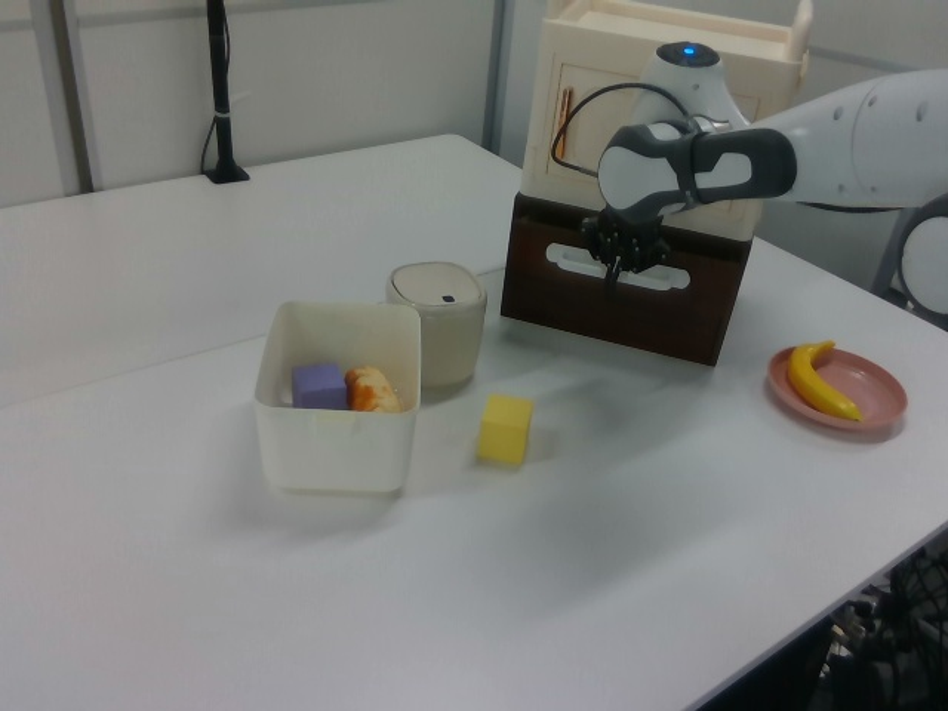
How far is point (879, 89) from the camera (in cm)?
72.4
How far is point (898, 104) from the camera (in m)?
0.696
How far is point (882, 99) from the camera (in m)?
0.712
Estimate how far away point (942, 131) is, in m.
0.662
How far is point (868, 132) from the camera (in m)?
0.715
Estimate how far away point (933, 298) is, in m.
0.625
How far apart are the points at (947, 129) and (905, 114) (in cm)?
3.8
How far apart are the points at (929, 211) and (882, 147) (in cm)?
9.5
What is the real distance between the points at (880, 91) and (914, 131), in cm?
5.9
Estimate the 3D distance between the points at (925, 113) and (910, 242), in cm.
10.8
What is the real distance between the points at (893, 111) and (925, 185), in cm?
6.2
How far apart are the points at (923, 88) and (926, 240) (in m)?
0.142
